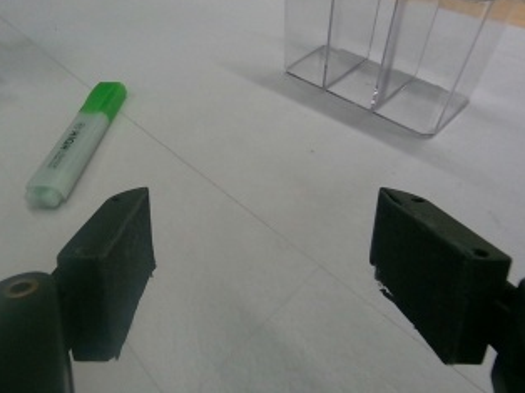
Would the highlighter near (54, 179) make it through a 0.04 meters-wide passage? Write 1 for yes and 0 for no. 1
How far away does the highlighter near (54, 179) sit from the point where this was shot? ~0.220 meters
I want to know how far the translucent green plastic cap near (109, 94) is from the highlighter near (54, 179). ~0.089 meters
